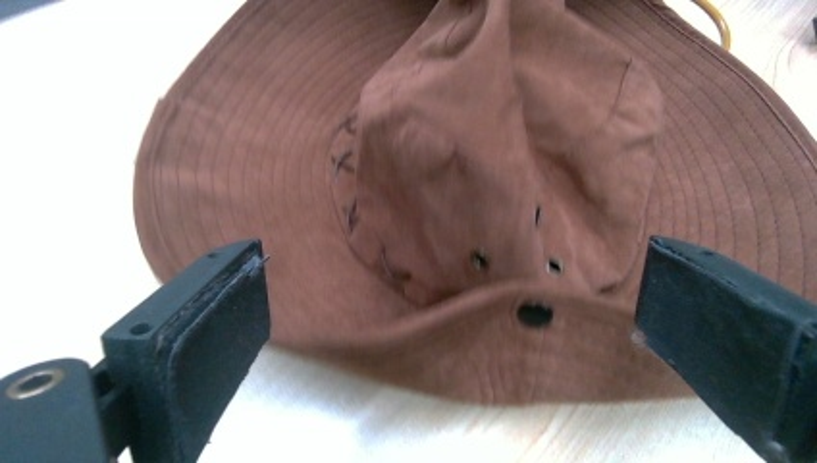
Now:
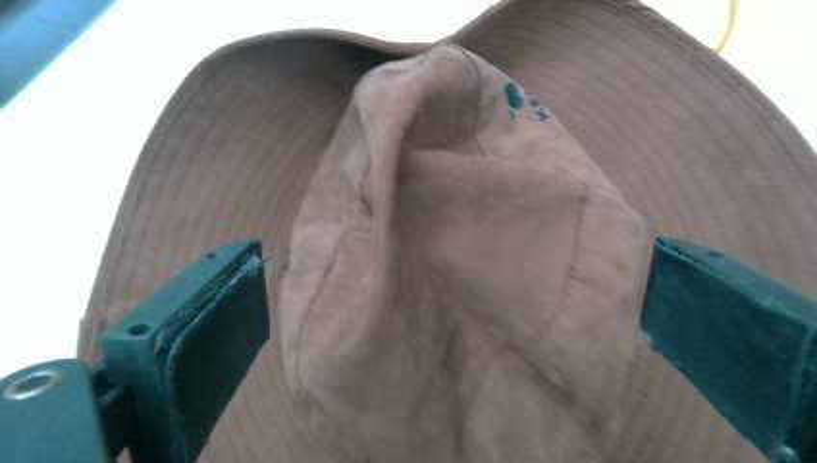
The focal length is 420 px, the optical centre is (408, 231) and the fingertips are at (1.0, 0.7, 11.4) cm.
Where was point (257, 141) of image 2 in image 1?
[340, 33]
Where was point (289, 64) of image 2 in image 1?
out of view
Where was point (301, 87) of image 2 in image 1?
[388, 3]
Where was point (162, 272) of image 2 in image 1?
[233, 101]
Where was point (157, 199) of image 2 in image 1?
[246, 44]
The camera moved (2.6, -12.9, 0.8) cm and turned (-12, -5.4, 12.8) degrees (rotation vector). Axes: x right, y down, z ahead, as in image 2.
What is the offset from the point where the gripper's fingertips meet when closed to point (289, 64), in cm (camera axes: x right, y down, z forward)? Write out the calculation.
In image 1: out of view, so can't triangulate
Estimated depth ≈ 23.8 cm
Right of the camera = (x - centre x) * depth / focal length = (289 - 408) * 23.8 / 420 = -6.7 cm
Down from the camera = (y - centre y) * depth / focal length = (64 - 231) * 23.8 / 420 = -9.5 cm
Offset = (right, down, depth) - fingertips = (-6.7, -9.5, 23.8) - (1.0, 0.7, 11.4) = (-7.7, -10.2, 12.4) cm
Between the fingers? no
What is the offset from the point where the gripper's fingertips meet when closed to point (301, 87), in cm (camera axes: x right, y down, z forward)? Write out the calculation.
In image 1: (388, 3)
Lens distortion: small
Without the rotation = (388, 3) rotated by (12, 5.4, -12.8) degrees = (359, -117)
Disparity in y = -117 - 87 = -204 px
Pixels from centre = -117 - 231 = -348 px
Depth = (focal length * move down - pixels from centre * move ahead) / disparity = (420 * (-12.9) - (-348) * 0.8) / (-204) = (-5418 - (-278.4)) / (-204) = -5139.6 / (-204) = 25.2 cm
Right of the camera = (x - centre x) * depth / focal length = (301 - 408) * 25.2 / 420 = -6.4 cm
Down from the camera = (y - centre y) * depth / focal length = (87 - 231) * 25.2 / 420 = -8.6 cm
Offset = (right, down, depth) - fingertips = (-6.4, -8.6, 25.2) - (1.0, 0.7, 11.4) = (-7.4, -9.3, 13.8) cm
Between the fingers? no
